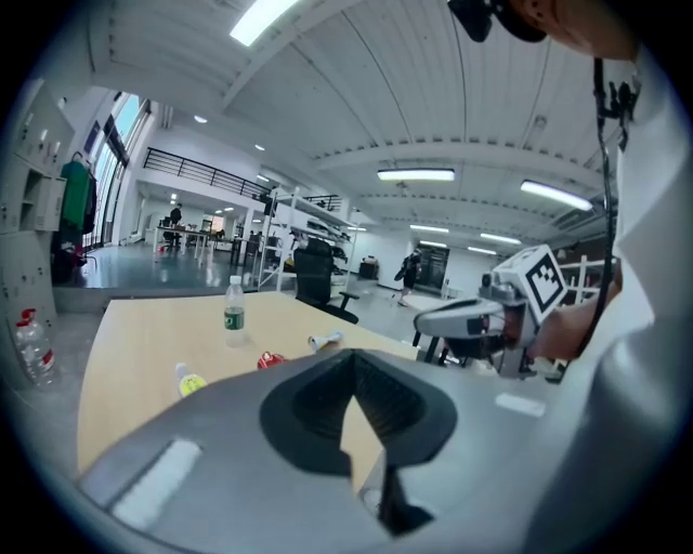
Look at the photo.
The direct distance between the surface at (216,331) and the surface at (235,284) works out to 0.24 metres.
Relative to the camera, the surface at (437,327) sits at a depth of 0.17 metres.
From the look of it, the surface at (235,284) is 0.44 metres from the camera.
